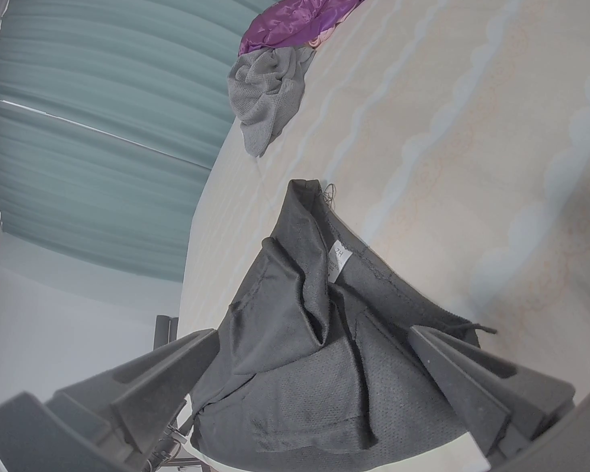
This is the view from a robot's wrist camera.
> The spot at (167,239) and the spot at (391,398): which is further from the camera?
the spot at (167,239)
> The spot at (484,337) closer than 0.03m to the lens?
no
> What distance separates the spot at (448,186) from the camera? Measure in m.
about 0.093m
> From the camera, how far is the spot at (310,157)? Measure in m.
about 0.220m
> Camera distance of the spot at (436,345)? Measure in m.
about 0.065m
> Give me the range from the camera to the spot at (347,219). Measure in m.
about 0.155m
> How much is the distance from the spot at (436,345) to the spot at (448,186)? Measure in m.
about 0.079m
